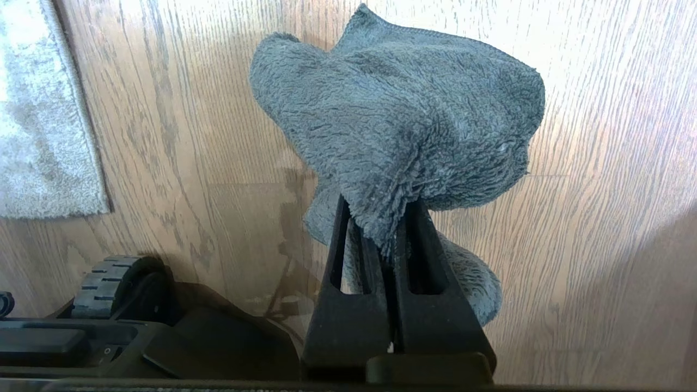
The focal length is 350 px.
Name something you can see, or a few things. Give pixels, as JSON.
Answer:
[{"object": "grey-teal fuzzy cloth", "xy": [403, 108]}]

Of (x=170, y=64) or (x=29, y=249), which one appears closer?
(x=170, y=64)

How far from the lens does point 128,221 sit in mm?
526

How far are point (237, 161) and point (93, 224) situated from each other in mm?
256

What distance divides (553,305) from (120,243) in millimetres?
670

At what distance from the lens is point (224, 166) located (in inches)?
19.19

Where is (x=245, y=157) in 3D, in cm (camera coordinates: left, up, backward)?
(14.7, 5.5, -48.1)

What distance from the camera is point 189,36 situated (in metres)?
0.428

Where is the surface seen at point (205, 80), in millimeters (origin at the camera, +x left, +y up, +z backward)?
(188, 150, -446)

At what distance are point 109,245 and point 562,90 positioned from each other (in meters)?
0.670

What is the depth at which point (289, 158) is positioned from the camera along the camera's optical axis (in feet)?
1.568

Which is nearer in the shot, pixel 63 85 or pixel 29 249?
pixel 63 85

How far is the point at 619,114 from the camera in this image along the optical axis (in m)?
0.418

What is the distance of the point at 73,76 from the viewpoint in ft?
1.463

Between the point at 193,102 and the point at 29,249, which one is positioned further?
the point at 29,249

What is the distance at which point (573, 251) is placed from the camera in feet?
1.610

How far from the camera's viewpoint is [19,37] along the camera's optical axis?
1.389ft

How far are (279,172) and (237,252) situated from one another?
148mm
